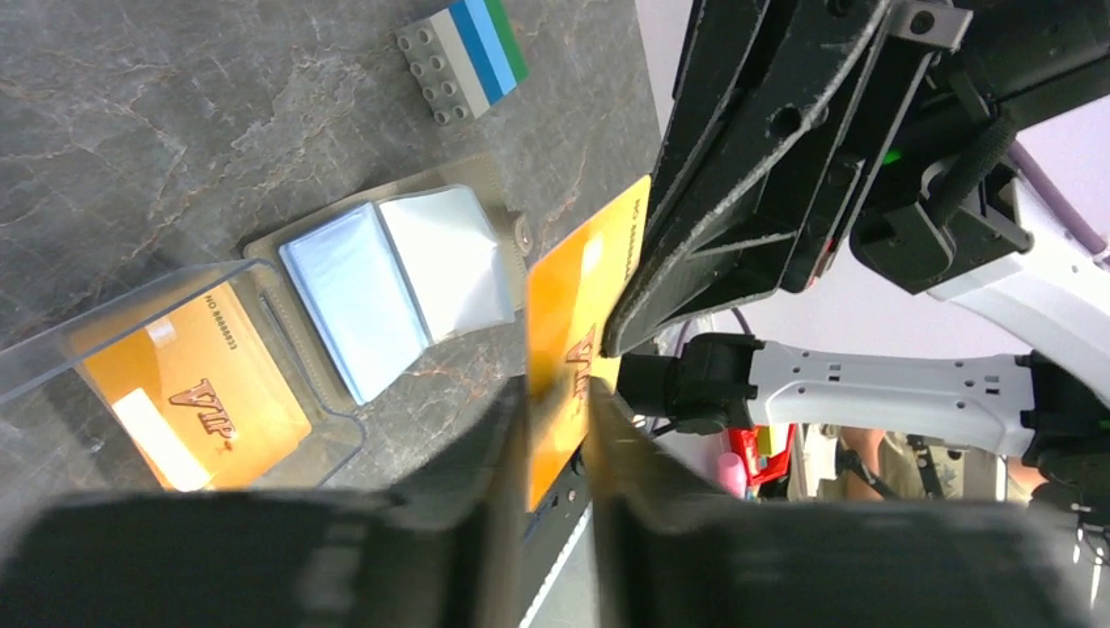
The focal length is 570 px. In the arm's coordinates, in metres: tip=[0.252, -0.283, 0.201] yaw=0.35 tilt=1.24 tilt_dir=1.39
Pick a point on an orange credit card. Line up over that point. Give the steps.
Orange credit card: at (186, 380)
Going straight down, the gripper lands at: (238, 375)
Offset right in the image ≈ -0.021 m
Offset up in the image ≈ -0.001 m
Image right, in the arm's axes = (cos(yaw), sin(yaw)) = (cos(0.35), sin(0.35)) = (0.939, 0.343)
Image up, in the arm's axes = (-sin(yaw), cos(yaw)) = (-0.343, 0.939)
Move = offset right × image right + offset up × image up = -0.021 × (0.939, 0.343) + (-0.001) × (-0.343, 0.939) = (-0.019, -0.008) m
Target = tip + move = (0.252, -0.283) + (-0.019, -0.008) = (0.233, -0.291) m
Length of the move = √((-0.019)² + (-0.008)²) = 0.021 m
Lined up already (within 0.02 m)? 0.021 ≥ 0.02, so no
